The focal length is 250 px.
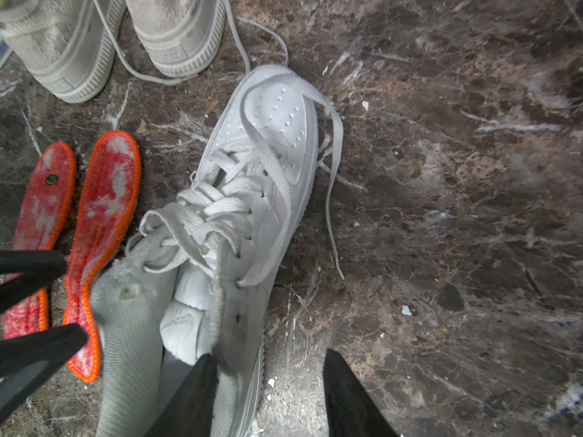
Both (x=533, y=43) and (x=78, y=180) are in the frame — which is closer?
(x=533, y=43)

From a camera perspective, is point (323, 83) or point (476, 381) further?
point (323, 83)

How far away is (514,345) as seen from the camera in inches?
6.91

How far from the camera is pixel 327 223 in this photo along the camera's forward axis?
0.674 ft

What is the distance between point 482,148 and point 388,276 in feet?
0.369

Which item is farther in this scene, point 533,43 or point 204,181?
point 533,43

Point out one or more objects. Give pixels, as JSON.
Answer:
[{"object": "grey mesh insole", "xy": [132, 341]}]

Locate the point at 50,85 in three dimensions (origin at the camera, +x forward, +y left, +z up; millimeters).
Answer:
(245, 266, 137)

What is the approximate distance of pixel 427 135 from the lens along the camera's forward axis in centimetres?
20.8

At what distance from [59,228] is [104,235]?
0.066 metres

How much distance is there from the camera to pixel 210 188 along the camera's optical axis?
0.136 metres

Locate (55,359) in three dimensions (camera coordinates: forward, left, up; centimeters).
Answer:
(8.8, 9.6, -5.3)

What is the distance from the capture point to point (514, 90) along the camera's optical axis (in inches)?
8.03

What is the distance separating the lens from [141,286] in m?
0.115

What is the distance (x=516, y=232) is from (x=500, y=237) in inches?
0.40

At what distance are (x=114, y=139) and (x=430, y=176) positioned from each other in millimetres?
304

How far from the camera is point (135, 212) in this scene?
0.783 ft

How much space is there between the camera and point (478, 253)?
18.8 centimetres
